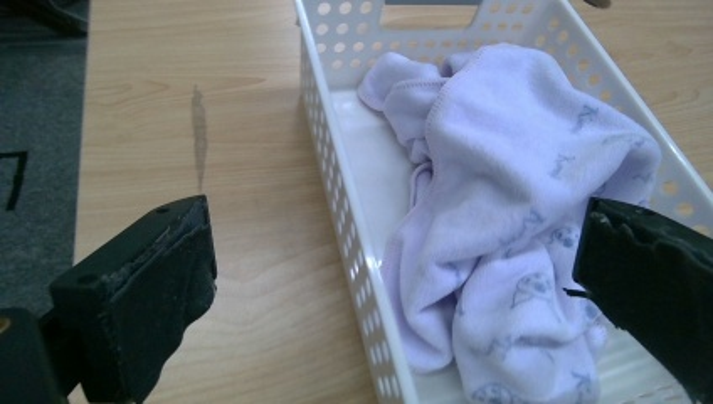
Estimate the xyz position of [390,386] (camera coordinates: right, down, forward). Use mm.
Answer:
(15, 78, 154)

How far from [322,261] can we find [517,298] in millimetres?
113

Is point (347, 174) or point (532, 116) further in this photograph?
point (532, 116)

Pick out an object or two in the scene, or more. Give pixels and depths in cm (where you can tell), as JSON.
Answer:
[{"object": "basket", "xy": [337, 180]}, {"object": "cloth", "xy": [505, 209], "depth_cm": 18.8}]

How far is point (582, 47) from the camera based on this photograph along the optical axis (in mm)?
265

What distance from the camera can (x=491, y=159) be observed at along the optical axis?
199mm

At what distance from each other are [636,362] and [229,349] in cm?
25.4

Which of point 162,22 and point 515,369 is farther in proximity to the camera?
point 162,22

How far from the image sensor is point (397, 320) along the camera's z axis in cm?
21.4

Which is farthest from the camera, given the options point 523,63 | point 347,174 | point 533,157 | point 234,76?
point 234,76

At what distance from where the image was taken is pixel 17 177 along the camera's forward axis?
883 mm

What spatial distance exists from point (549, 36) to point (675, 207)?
15.7 cm

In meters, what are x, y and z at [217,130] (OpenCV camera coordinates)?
(-0.098, -0.051, 0.261)

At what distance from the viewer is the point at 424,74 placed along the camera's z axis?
258mm

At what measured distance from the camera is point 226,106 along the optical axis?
0.891 ft

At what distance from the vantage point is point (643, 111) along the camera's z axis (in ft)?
0.763

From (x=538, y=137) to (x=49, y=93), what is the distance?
1273mm

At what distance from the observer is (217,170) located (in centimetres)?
24.5
